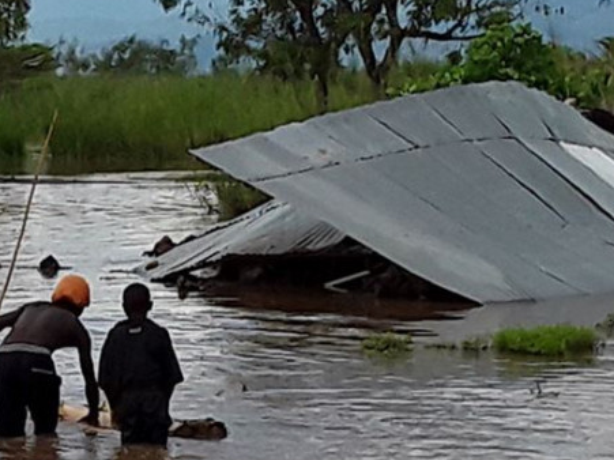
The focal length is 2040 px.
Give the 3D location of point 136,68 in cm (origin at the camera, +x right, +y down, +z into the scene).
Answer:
(-664, -631, 7958)

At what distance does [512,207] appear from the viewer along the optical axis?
16066mm

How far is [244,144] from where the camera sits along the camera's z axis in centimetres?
1617

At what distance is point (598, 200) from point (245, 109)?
20032mm

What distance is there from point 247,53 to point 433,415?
3521 cm

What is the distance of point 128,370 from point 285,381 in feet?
9.61

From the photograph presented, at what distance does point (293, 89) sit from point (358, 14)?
4.31m

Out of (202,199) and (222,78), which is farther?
(222,78)

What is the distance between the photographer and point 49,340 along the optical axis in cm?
849

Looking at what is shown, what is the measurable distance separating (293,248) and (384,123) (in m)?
1.38

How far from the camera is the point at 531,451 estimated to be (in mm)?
9036

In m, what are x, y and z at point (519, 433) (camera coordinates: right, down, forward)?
(0.97, 0.93, 9.47)

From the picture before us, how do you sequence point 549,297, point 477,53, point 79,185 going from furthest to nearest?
1. point 79,185
2. point 477,53
3. point 549,297

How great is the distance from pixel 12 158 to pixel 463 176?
2604 centimetres

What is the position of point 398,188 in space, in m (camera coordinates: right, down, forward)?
(0.71, -0.32, 15.97)

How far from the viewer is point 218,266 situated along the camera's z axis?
1690 cm

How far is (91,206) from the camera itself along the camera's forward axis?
2720cm

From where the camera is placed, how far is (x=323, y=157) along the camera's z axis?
53.0ft

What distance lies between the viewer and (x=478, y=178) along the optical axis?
16330 mm

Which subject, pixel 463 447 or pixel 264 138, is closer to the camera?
pixel 463 447

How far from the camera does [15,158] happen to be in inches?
1627

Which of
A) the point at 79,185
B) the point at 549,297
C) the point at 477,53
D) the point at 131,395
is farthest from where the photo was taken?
the point at 79,185

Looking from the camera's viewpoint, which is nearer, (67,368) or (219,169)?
(67,368)
